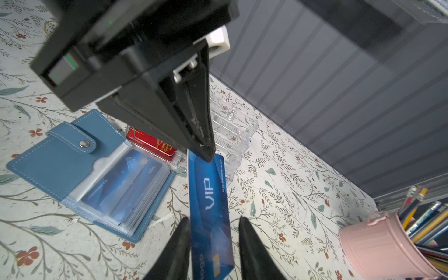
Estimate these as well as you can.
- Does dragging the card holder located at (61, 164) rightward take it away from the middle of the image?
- no
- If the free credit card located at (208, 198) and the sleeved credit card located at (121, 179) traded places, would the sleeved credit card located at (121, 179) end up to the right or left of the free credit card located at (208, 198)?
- right
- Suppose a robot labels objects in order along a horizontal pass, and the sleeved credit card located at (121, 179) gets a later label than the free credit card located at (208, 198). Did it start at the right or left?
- right
